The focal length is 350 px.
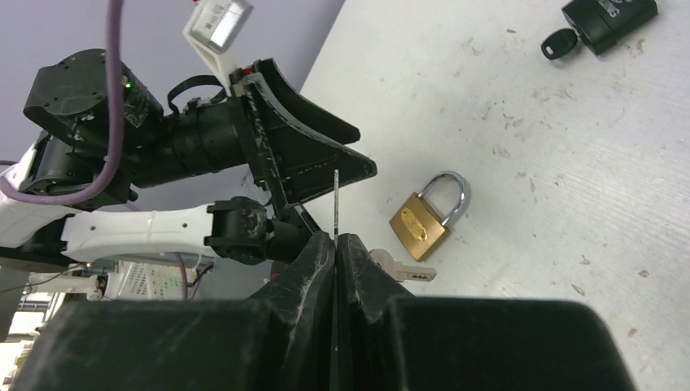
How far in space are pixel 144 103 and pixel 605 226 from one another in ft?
1.20

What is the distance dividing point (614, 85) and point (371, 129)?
0.30m

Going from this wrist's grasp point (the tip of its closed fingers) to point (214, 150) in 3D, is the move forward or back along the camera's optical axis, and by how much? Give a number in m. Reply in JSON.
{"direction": "forward", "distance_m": 0.139}

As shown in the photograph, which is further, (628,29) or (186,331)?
(628,29)

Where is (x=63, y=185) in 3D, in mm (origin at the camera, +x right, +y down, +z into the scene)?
(-231, -8, 289)

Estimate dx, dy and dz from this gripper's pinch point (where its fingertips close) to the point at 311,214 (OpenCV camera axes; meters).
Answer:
(-0.049, 0.015, 0.443)

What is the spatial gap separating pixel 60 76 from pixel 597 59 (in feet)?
1.40

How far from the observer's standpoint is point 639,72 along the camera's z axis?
0.29 metres

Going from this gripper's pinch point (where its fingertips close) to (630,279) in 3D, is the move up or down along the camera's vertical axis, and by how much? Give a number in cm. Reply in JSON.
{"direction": "down", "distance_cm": 4.5}

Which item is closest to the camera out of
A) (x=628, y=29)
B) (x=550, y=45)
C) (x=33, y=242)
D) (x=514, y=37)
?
(x=628, y=29)

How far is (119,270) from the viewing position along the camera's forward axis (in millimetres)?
1246

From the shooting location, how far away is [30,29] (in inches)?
20.65

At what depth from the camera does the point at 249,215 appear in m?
0.50

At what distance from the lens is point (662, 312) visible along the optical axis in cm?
24.3

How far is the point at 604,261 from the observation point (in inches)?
10.82

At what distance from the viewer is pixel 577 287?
28.3cm

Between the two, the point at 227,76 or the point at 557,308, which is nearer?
the point at 557,308

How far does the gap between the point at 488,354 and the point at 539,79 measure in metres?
0.39

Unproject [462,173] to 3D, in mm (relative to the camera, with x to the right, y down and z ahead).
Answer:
(133, -24, 392)

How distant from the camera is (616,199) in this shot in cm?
27.8

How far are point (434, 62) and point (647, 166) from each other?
0.27m

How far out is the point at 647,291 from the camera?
0.25 m

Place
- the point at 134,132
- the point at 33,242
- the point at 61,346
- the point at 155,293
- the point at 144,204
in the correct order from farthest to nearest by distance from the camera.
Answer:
the point at 155,293
the point at 144,204
the point at 33,242
the point at 134,132
the point at 61,346

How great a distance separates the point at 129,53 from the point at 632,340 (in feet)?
2.47

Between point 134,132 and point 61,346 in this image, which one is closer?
point 61,346

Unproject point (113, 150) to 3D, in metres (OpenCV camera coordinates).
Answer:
(-0.158, -0.031, 0.241)

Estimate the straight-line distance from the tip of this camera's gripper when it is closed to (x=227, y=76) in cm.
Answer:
17.8
